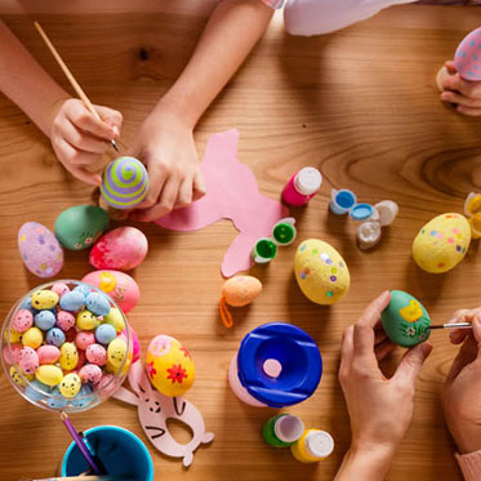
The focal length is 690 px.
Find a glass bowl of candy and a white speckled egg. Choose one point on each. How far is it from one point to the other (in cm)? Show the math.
Glass bowl of candy: pixel (66, 346), depth: about 50.5 cm
White speckled egg: pixel (320, 272), depth: about 55.4 cm
Gap across the image: about 20.5 cm
Depth gap = 55.4 - 50.5 = 4.9 cm
Straight-line distance = sqrt(gap across the image^2 + depth gap^2) = sqrt(20.5^2 + 4.9^2) = 21.1 cm
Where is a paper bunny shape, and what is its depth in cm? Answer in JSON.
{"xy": [161, 414], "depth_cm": 55.2}
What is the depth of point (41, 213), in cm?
58.0
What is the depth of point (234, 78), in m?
0.62
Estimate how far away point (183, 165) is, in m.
0.57
